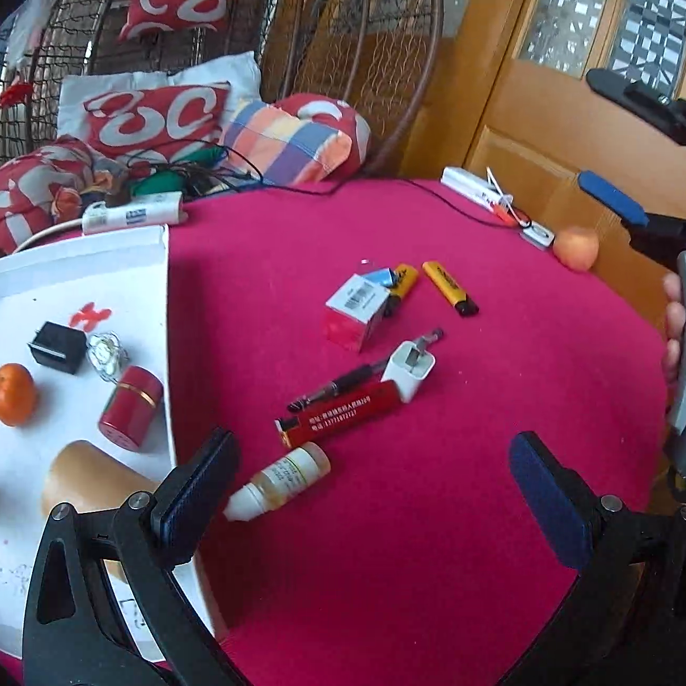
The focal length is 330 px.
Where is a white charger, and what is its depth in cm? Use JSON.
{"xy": [410, 370], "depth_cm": 20.7}
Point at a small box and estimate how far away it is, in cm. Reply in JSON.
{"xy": [358, 312], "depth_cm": 22.5}
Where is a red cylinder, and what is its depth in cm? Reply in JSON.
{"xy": [131, 407], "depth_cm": 13.5}
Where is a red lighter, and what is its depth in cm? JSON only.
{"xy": [339, 415], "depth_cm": 18.6}
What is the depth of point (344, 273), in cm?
31.2
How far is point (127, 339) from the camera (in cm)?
18.8
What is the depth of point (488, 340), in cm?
29.5
